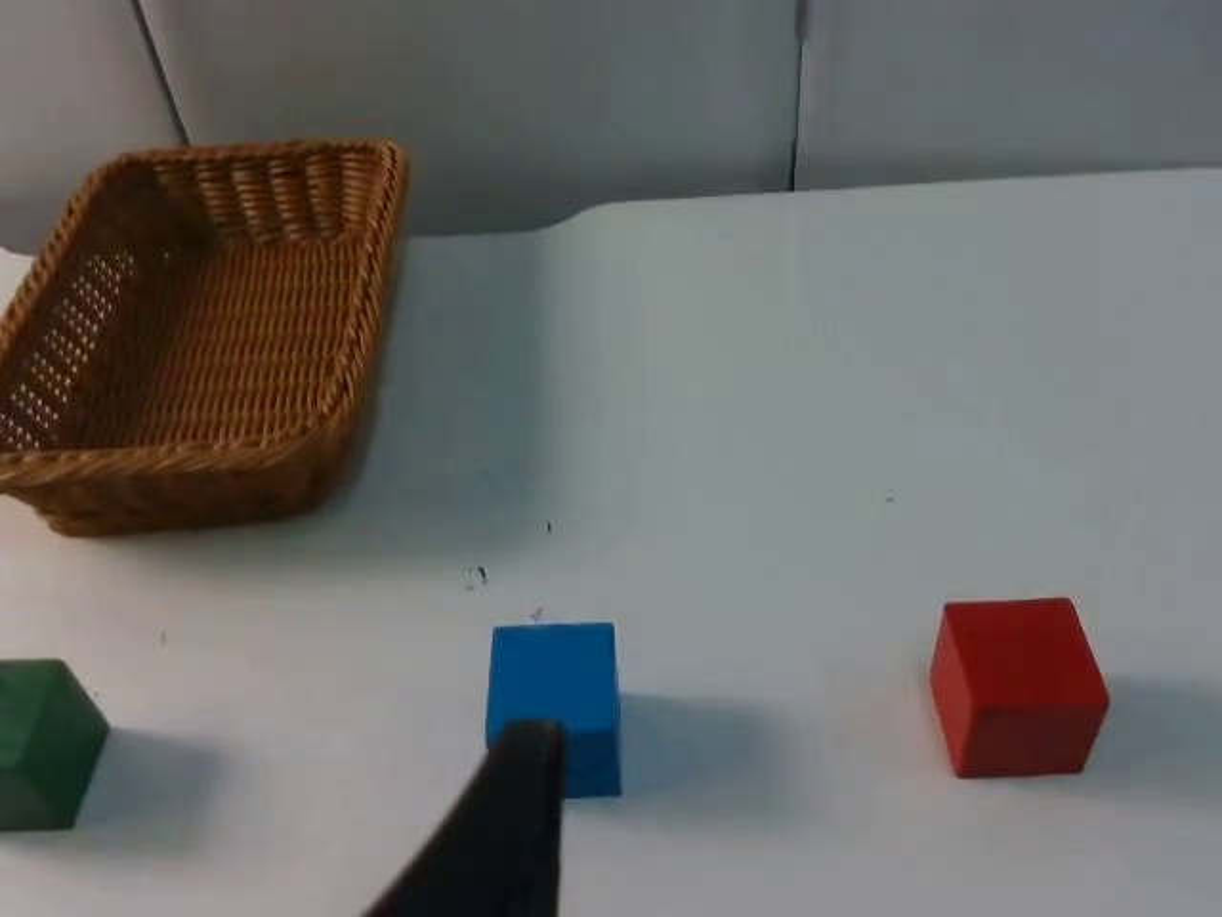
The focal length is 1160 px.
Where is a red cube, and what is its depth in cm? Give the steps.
Location: (1020, 686)
Edges: (1016, 601), (1022, 777)
Size in the image = sqrt((1022 - 1016)^2 + (777 - 601)^2) = 176 px
True size: about 6.8 cm
Distance from the camera = focal length * true size / size in the image = 1160 * 6.8 / 176 = 44.8 cm
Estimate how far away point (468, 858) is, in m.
0.09
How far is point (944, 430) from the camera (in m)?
0.60
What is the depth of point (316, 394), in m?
0.64
